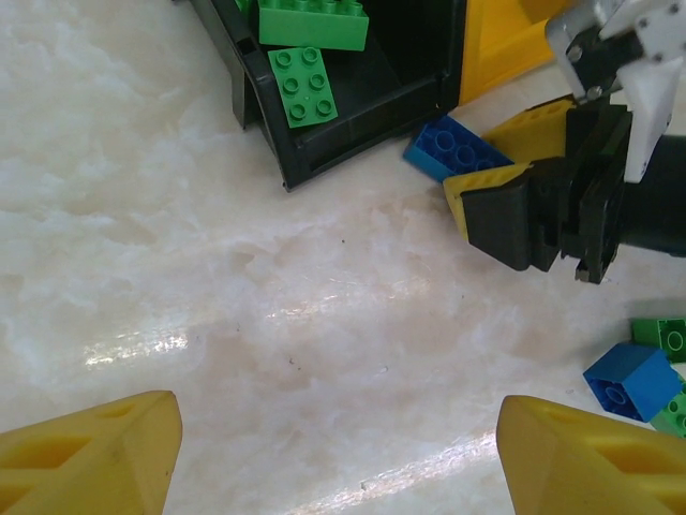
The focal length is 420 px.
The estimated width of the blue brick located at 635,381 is 5 centimeters.
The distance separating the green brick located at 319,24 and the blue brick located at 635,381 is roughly 29 centimeters.
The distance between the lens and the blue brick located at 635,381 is 27 centimeters.
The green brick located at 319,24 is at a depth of 24 centimeters.
